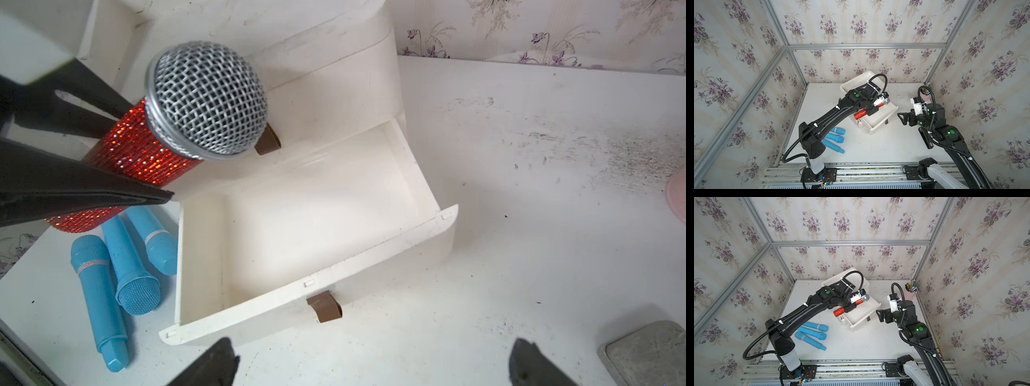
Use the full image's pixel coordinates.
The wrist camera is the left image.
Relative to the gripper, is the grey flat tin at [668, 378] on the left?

no

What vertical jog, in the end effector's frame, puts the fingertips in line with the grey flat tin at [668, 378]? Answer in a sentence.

The gripper's vertical error to the grey flat tin at [668, 378], expressed in its own frame, is 14.7 cm down.

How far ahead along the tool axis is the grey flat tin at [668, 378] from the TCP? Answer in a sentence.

In the pointing direction, the distance still to close between the jaws and the grey flat tin at [668, 378] is 8.6 cm.

